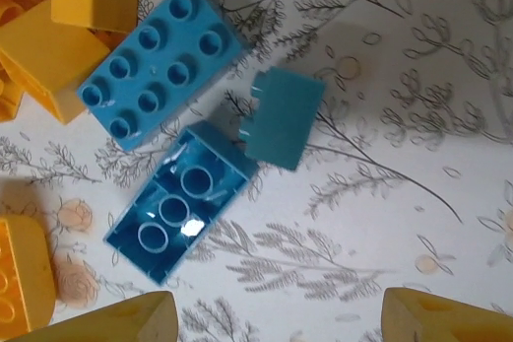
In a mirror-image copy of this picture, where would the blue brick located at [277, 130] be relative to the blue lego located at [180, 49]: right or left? left
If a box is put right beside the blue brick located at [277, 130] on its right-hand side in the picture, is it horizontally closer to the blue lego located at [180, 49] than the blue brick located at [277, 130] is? no
